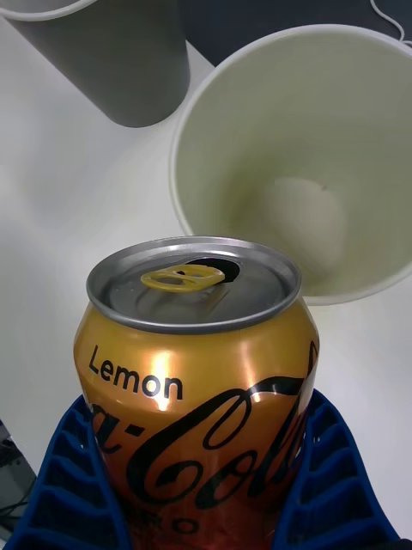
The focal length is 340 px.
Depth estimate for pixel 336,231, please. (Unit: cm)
42.3 cm

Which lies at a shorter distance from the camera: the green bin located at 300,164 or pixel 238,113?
pixel 238,113

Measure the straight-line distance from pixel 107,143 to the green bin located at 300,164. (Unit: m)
0.323 m

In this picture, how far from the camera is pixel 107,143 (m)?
0.552 m

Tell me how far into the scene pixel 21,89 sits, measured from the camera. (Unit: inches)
23.4 in

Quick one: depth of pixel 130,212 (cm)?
53.0 cm

